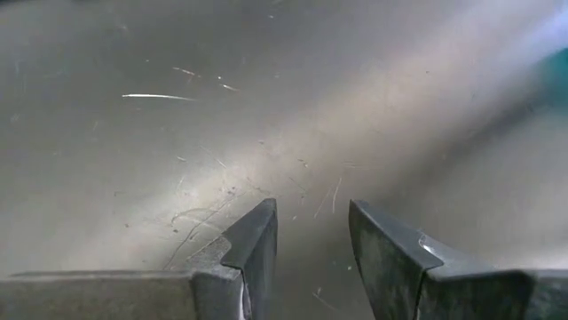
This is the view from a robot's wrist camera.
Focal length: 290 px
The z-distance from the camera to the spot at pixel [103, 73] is 21.6 cm.
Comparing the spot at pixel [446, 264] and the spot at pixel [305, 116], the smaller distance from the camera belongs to the spot at pixel [446, 264].
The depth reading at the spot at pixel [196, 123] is 22.4 cm.
